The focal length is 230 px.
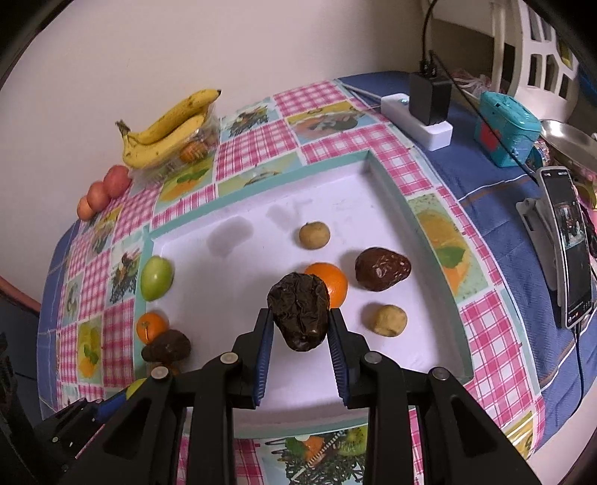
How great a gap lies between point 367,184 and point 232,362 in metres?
0.213

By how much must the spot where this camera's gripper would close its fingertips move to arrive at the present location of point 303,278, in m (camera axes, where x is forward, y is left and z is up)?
(0.002, -0.003, 0.024)

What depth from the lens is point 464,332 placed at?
0.387 ft

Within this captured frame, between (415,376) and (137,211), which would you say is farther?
(137,211)

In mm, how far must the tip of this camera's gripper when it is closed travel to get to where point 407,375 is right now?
71

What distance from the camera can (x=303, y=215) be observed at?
228 mm

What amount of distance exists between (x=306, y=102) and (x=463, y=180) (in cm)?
29.9

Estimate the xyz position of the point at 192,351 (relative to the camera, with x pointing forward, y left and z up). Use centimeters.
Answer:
(19.2, 10.2, -9.3)

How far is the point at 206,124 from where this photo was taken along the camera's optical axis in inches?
12.15

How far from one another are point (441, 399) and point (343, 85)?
48.3 centimetres

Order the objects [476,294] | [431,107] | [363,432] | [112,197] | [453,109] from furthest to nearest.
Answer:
[112,197] → [453,109] → [431,107] → [476,294] → [363,432]

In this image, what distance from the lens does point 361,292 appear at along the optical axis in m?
0.179

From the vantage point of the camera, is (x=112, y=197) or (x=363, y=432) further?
(x=112, y=197)

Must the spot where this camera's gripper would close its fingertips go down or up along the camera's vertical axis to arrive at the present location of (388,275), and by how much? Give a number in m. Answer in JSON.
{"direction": "up", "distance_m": 0.022}

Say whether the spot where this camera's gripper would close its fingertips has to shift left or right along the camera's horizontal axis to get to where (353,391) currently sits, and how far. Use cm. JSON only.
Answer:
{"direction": "right", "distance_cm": 1.8}

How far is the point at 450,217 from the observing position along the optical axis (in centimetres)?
18.8

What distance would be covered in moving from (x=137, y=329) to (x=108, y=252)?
0.237 meters

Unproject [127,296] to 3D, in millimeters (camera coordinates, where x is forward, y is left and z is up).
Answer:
(255, 242, -56)

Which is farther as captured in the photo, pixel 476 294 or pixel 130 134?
pixel 130 134

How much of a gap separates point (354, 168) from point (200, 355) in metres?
0.246

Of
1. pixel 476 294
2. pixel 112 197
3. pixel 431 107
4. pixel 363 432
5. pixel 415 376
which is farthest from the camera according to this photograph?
pixel 112 197

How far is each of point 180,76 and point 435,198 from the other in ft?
1.624

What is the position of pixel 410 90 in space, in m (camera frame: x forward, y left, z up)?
(0.202, -0.140, 0.205)

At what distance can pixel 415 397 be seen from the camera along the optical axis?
0.063 metres

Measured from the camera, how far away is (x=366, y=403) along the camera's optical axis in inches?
2.61

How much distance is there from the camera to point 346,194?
0.743ft

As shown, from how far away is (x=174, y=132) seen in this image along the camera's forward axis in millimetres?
299
